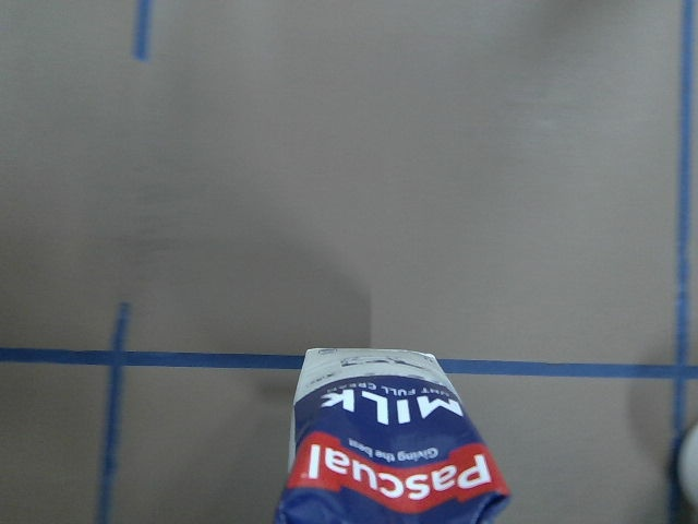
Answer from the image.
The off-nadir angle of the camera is 4 deg.
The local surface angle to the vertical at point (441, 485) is 37 deg.
